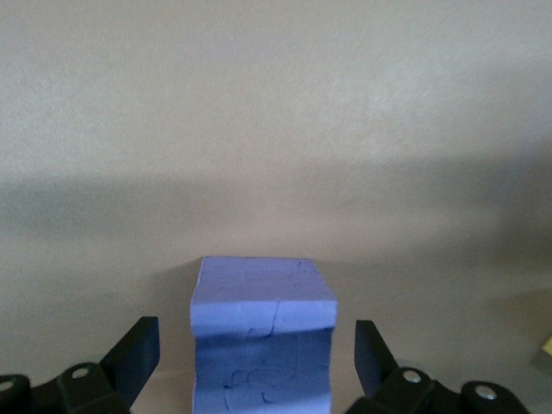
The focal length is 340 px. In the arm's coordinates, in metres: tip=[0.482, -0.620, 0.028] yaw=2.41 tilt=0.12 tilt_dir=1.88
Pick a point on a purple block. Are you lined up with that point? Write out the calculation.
Purple block: at (263, 346)
Going straight down, the gripper lands at: (257, 337)
Offset right in the image ≈ 0.001 m
Offset up in the image ≈ 0.011 m, after correcting for the viewing angle (in raw pixels, the point is below the landing spot)
Image right, in the arm's axes = (cos(yaw), sin(yaw)) = (cos(2.41), sin(2.41)) = (-0.744, 0.668)
Image up, in the arm's axes = (-sin(yaw), cos(yaw)) = (-0.668, -0.744)
Move = offset right * image right + offset up * image up = 0.001 * (-0.744, 0.668) + 0.011 * (-0.668, -0.744) = (-0.008, -0.008) m
Goal = tip + move = (0.482, -0.620) + (-0.008, -0.008) = (0.474, -0.628) m
Length of the move = sqrt((-0.008)^2 + (-0.008)^2) = 0.011 m
Lined up (within 0.02 m)? 0.011 < 0.02, so yes
